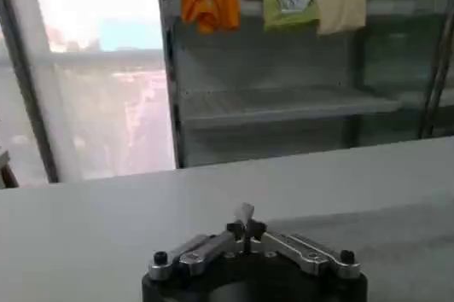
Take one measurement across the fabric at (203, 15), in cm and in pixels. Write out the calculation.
Physical span ≈ 18.0 cm
Opposite edges: (182, 15), (239, 15)
Span in the image = 239 - 182 = 57 px
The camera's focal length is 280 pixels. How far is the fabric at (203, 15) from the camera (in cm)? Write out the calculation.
Depth = focal length * physical span / span in the image = 280 * 18.0 / 57 = 88.4 cm
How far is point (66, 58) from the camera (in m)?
1.386
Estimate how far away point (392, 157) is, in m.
0.485
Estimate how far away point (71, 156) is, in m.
1.567
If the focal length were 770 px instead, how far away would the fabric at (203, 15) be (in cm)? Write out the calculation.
Depth = focal length * physical span / span in the image = 770 * 18.0 / 57 = 243.2 cm
